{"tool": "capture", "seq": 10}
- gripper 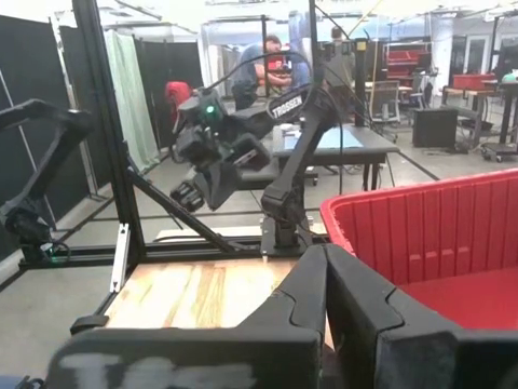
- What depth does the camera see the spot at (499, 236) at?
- approx. 62.5 centimeters
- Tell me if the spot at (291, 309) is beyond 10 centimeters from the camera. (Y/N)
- N
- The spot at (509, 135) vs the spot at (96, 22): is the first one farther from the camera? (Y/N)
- Y
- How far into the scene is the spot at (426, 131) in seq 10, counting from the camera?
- approx. 489.3 centimeters
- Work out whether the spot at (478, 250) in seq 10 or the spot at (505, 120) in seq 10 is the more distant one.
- the spot at (505, 120) in seq 10
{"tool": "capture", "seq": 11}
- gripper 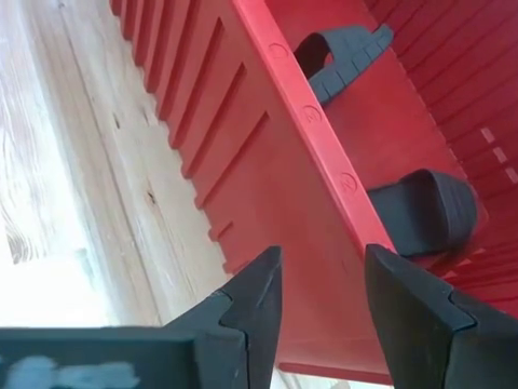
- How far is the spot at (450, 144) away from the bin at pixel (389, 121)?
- approx. 11.4 centimeters
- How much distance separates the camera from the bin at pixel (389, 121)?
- approx. 48.5 centimeters
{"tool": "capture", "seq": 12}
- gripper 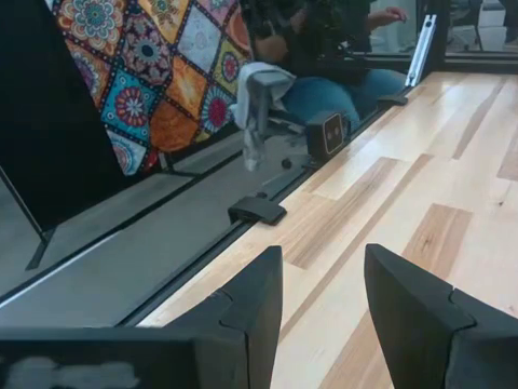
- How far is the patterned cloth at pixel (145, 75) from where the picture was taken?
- approx. 202.0 centimeters
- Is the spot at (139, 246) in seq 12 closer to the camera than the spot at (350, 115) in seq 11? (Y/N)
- N
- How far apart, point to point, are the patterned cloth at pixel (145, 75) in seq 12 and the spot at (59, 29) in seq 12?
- approx. 46.5 centimeters
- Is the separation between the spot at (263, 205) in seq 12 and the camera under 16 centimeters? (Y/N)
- N
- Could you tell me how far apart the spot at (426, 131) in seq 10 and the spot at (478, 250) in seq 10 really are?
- approx. 483.0 centimeters
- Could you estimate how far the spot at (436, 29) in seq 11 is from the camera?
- approx. 48.3 centimeters
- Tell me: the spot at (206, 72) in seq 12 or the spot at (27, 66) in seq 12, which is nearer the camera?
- the spot at (27, 66) in seq 12
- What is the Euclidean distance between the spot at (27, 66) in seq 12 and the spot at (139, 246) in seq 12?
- approx. 89.1 centimeters
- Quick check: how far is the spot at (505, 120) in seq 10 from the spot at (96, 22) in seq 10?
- approx. 520.9 centimeters
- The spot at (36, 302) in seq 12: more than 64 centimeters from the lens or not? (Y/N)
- Y
